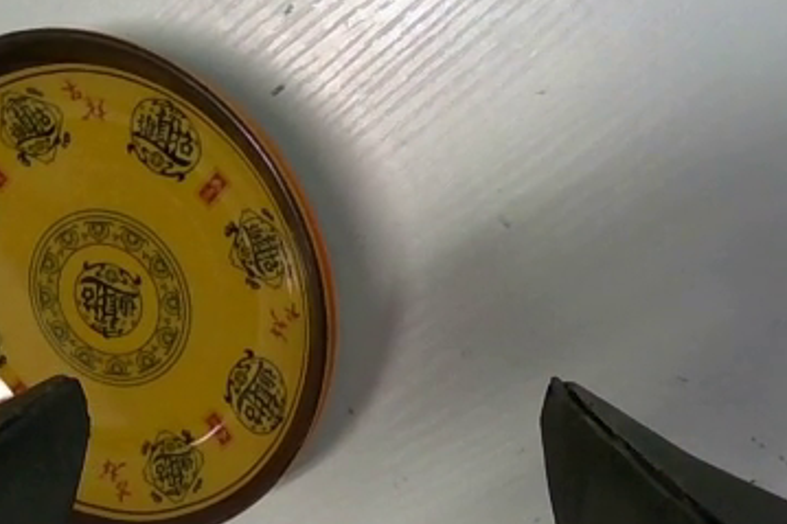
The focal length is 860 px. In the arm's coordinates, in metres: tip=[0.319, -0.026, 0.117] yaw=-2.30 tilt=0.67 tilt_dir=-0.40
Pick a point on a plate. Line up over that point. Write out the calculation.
Plate: pixel (82, 218)
Where the gripper would land: (420, 275)
Gap right in the picture ≈ -0.097 m
Gap up in the picture ≈ 0.014 m
Picture right, in the arm's axes = (cos(yaw), sin(yaw)) = (cos(-2.30), sin(-2.30)) = (-0.666, -0.746)
Picture up, in the arm's axes = (-sin(yaw), cos(yaw)) = (0.746, -0.666)
Move = gap right × picture right + gap up × picture up = -0.097 × (-0.666, -0.746) + 0.014 × (0.746, -0.666) = (0.075, 0.063) m
Target = tip + move = (0.319, -0.026) + (0.075, 0.063) = (0.394, 0.037) m
Length of the move = √(0.075² + 0.063²) = 0.098 m
Lined up to begin with (within 0.02 m)? 0.098 ≥ 0.02, so no
